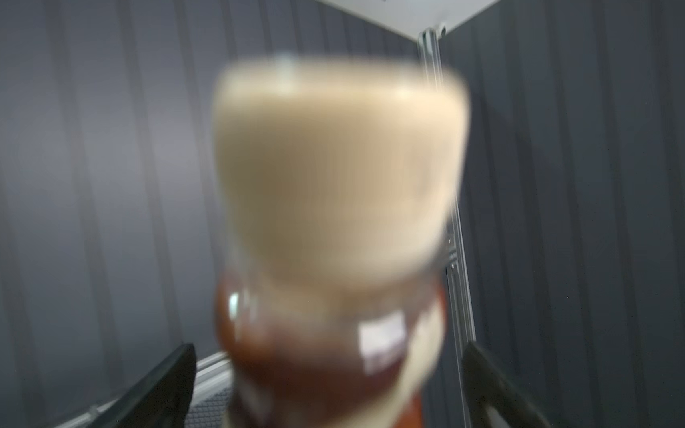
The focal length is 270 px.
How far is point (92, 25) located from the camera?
255 millimetres

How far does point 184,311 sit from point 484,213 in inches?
23.61

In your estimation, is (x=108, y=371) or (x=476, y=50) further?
(x=476, y=50)

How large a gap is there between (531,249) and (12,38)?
2.582 feet

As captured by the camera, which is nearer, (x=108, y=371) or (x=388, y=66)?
(x=108, y=371)

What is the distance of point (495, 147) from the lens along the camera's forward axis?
579 mm

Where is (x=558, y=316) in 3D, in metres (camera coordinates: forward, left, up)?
(0.553, -0.416, -0.184)

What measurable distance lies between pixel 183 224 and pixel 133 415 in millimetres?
281

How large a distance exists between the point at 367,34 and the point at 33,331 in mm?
611

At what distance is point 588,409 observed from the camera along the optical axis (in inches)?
21.51

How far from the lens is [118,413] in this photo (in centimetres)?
6.3

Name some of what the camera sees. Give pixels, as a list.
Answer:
- amber bottle [317, 359]

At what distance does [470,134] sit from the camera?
2.010 ft

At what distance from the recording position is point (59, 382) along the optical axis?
0.788ft

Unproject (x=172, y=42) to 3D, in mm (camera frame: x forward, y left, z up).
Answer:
(301, 201, 190)

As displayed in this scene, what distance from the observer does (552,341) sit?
0.570 m

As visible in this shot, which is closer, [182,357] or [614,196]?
[182,357]

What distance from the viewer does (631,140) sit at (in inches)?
17.24
